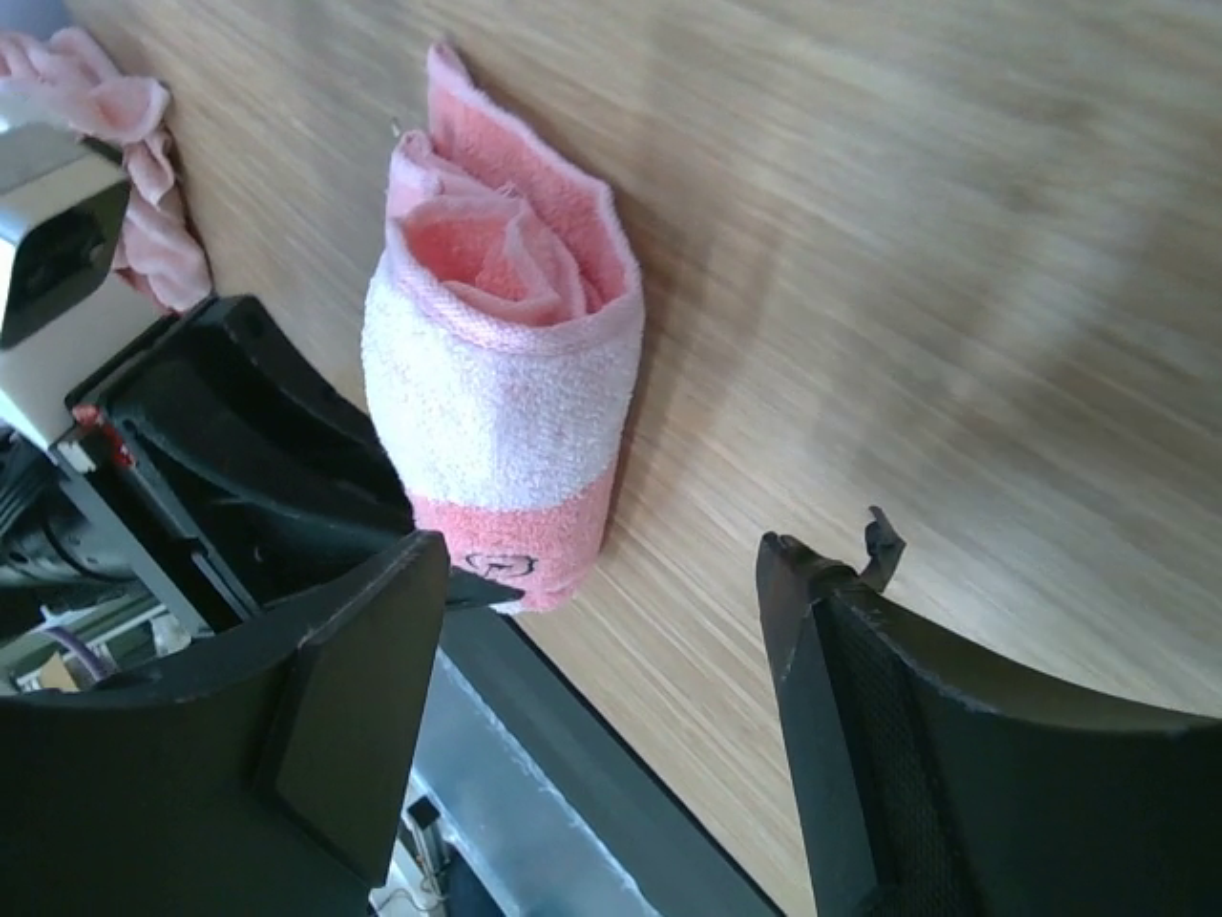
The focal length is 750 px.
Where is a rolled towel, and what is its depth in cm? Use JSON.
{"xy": [506, 411], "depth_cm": 16.9}
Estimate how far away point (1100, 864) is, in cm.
5.3
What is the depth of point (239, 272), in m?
0.438
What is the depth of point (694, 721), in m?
0.267
